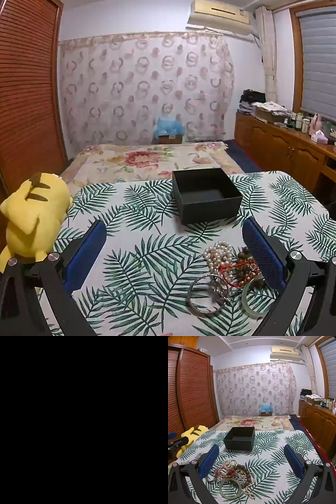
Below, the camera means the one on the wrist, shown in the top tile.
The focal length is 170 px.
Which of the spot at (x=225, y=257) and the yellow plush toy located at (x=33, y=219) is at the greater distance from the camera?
The yellow plush toy located at (x=33, y=219)

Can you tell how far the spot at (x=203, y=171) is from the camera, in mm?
~417 millimetres

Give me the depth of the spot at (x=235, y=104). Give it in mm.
~2161 millimetres

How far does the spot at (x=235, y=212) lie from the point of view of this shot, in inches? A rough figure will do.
~13 inches

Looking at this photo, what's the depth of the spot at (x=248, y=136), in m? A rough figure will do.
~1.99 metres

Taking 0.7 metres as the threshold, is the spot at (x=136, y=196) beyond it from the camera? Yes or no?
No

